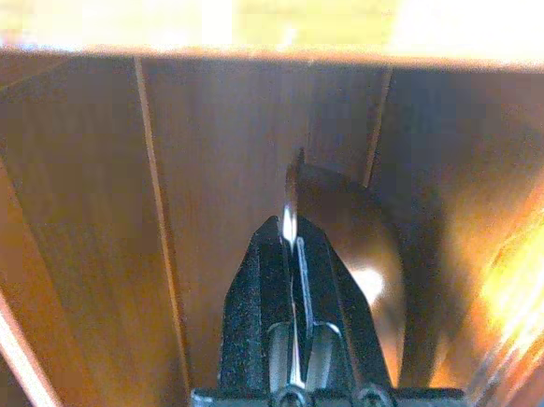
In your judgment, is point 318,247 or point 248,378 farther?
point 318,247

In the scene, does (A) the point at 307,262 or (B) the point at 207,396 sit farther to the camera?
(A) the point at 307,262

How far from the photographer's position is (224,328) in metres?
0.07

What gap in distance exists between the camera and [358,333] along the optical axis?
0.229 ft

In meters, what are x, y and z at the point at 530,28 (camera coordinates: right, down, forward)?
(0.049, -0.033, 0.071)

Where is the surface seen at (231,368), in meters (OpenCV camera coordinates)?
(-0.007, 0.030, 0.066)

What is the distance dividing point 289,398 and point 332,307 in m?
0.02

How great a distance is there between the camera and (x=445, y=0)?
0.225ft

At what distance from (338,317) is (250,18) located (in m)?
0.06

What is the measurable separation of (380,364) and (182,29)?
7.2 cm

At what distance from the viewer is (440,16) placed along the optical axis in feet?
0.23

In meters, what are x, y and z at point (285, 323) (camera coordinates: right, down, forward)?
(0.003, 0.023, 0.070)

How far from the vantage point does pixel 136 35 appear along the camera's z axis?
0.07 meters

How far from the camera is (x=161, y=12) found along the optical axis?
67 mm

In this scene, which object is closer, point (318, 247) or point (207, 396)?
point (207, 396)

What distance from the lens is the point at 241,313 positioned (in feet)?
0.24

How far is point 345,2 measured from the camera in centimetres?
6.7

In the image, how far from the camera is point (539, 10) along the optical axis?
2.77 inches

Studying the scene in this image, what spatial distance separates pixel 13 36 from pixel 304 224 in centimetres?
7.3

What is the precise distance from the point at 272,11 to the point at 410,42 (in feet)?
0.09

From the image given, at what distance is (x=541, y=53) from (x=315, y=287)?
2.50 inches
